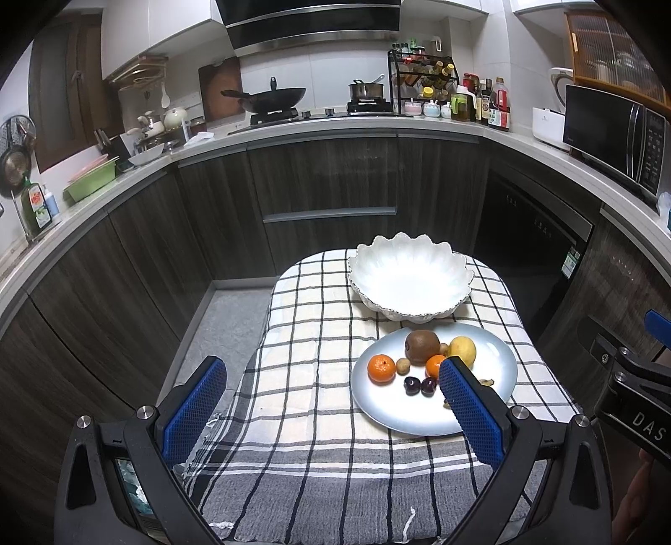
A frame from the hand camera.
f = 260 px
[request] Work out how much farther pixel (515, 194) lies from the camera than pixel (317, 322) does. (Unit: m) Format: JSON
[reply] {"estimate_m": 0.165}
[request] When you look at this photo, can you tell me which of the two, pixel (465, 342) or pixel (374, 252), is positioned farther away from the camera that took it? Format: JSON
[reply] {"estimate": "pixel (374, 252)"}
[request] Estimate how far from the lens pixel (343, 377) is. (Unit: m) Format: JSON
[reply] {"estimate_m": 0.435}
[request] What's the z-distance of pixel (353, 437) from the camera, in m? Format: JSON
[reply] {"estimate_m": 0.346}
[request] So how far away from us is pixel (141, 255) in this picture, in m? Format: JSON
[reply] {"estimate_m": 0.771}
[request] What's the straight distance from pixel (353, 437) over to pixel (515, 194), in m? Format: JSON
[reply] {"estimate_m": 0.905}
